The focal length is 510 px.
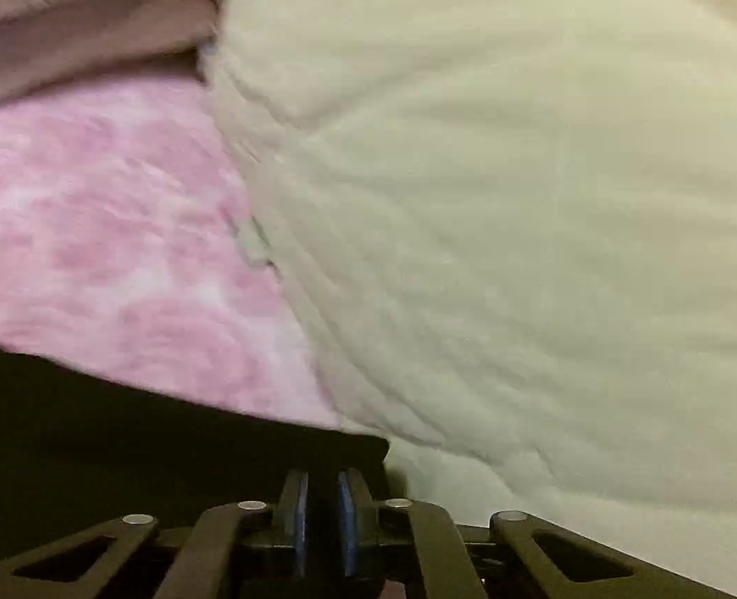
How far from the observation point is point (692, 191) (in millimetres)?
137

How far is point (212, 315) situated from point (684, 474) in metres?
0.273

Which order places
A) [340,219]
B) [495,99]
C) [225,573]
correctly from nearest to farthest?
[225,573] → [495,99] → [340,219]

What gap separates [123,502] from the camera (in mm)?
191

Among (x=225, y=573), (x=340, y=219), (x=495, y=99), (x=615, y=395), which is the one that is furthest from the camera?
(x=340, y=219)

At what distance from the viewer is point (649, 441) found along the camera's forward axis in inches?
5.11

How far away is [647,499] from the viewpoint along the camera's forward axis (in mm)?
125

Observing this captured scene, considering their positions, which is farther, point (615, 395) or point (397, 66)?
point (397, 66)

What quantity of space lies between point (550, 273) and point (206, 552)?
135mm

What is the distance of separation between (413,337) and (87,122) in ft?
1.397

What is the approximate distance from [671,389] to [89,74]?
2.063 feet

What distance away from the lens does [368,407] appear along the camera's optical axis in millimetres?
225

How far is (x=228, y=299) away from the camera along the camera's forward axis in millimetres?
328

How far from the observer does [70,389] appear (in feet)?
0.702

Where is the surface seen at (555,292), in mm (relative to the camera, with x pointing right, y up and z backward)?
(60, 3, -162)

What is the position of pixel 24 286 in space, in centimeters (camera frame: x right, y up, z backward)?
(-22.8, 1.4, -29.6)

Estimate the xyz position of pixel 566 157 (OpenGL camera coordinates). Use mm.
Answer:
(69, 50, -168)

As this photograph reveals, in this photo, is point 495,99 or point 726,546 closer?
point 726,546

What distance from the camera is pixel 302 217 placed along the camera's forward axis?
28.6 cm

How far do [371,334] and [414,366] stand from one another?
0.030 m

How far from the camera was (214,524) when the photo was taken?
0.273ft

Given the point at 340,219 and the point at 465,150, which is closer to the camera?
the point at 465,150

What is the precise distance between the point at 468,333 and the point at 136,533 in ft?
0.444
